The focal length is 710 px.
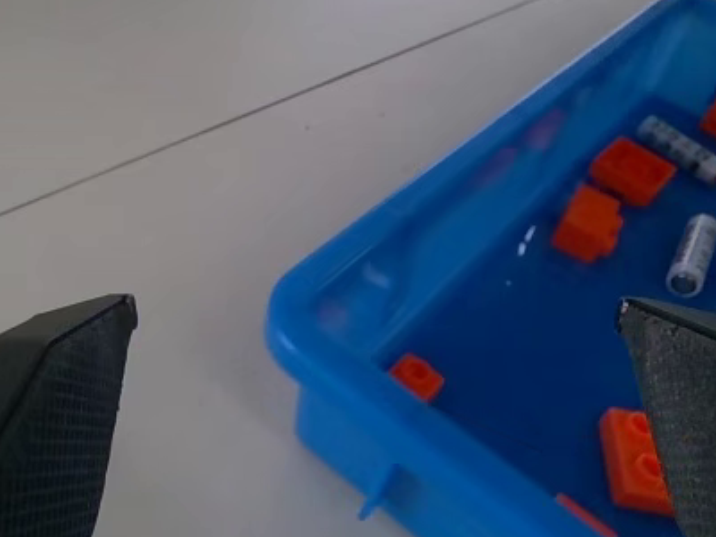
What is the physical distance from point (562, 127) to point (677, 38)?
0.490 feet

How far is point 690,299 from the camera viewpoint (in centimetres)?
29.8

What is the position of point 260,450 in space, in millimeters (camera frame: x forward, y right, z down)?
(212, -30, 56)

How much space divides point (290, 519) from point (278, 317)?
67 millimetres

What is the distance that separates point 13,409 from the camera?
0.07 m

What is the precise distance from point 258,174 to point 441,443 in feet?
0.58

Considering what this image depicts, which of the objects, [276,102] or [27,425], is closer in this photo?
[27,425]

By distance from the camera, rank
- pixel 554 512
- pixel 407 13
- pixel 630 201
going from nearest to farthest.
1. pixel 554 512
2. pixel 630 201
3. pixel 407 13

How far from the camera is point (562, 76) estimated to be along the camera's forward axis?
11.55 inches

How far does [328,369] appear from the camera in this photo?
0.541 ft

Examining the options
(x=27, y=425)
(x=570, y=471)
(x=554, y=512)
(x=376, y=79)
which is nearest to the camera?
(x=27, y=425)

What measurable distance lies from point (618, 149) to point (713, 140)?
0.09 meters

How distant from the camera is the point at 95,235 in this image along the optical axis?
10.09 inches

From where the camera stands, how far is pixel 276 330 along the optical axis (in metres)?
0.17

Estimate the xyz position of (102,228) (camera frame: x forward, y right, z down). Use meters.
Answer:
(0.260, -0.096, -0.015)

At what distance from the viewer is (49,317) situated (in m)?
0.09

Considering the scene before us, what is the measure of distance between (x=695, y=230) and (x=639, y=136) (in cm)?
8.5

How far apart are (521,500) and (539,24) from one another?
0.39m

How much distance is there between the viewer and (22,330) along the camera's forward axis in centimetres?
7.9

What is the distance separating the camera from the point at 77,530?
0.08 meters

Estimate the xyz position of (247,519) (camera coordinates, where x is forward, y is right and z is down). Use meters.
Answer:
(0.199, -0.032, 0.072)

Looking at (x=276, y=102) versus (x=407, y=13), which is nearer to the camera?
(x=276, y=102)

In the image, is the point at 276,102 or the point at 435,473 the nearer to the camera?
the point at 435,473
